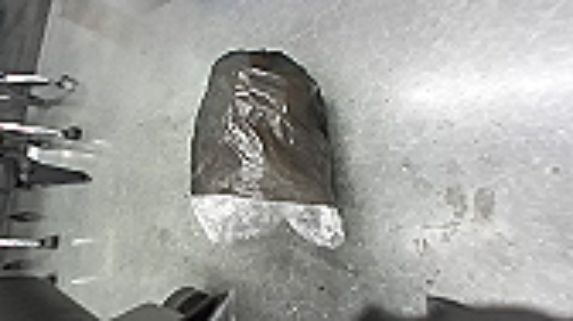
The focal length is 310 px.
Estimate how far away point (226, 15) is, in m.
0.94
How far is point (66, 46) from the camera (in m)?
1.83
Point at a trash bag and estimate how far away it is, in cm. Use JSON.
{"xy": [260, 155], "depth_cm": 49.2}
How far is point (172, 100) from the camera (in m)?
1.04
